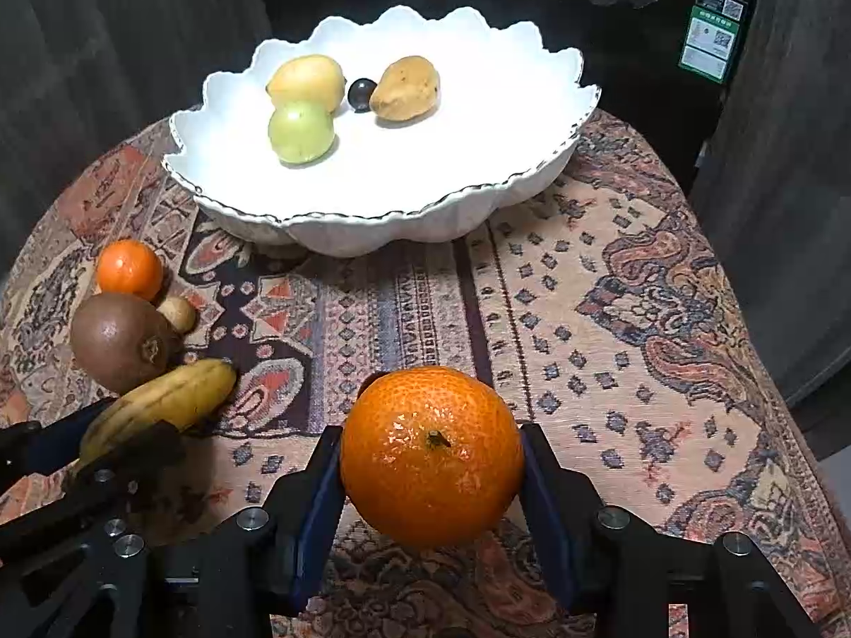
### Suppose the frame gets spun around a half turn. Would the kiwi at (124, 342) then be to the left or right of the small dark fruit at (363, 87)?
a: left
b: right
b

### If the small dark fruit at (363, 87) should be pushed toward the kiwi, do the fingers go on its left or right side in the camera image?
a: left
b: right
b

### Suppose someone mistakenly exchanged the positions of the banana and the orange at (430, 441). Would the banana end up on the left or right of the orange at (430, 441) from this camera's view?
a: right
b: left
a

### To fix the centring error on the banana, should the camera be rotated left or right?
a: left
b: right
a

